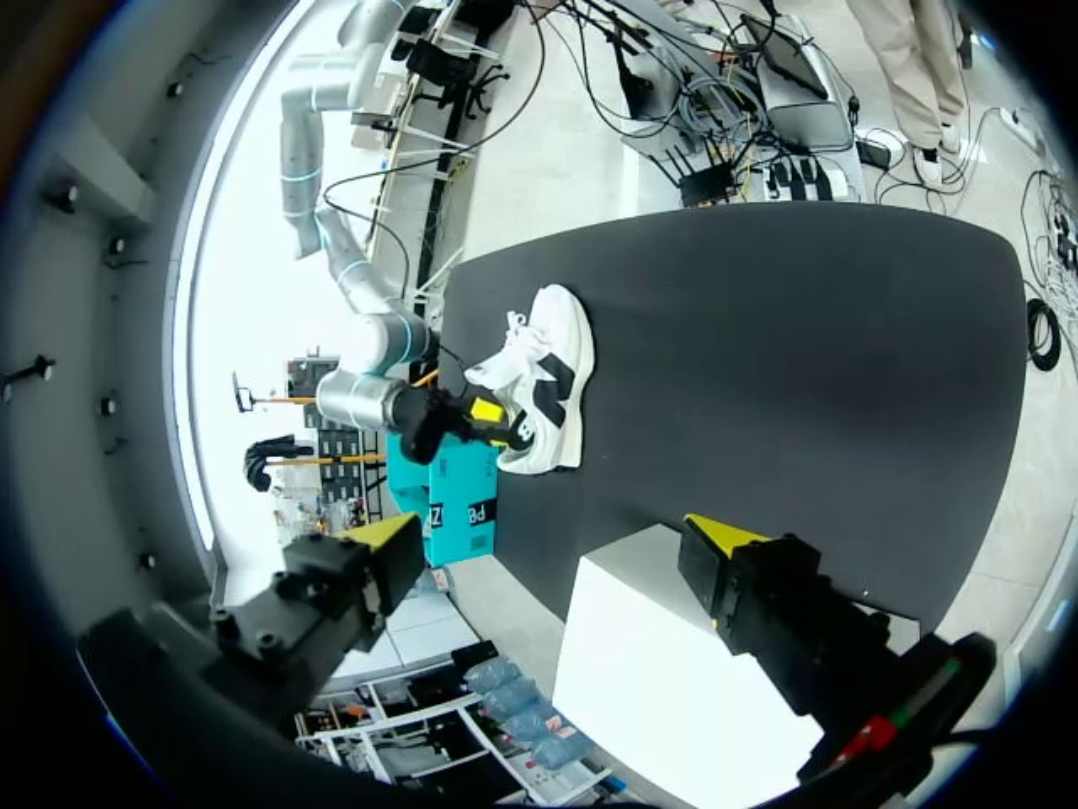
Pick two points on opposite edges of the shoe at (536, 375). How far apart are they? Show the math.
Actual size ≈ 25.5 cm
Edges: (513, 313), (571, 468)
Size in pixels = √((571 - 513)² + (468 - 313)²) = 165 px
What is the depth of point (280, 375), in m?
2.564
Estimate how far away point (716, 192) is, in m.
0.928
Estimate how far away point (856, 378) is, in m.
0.241
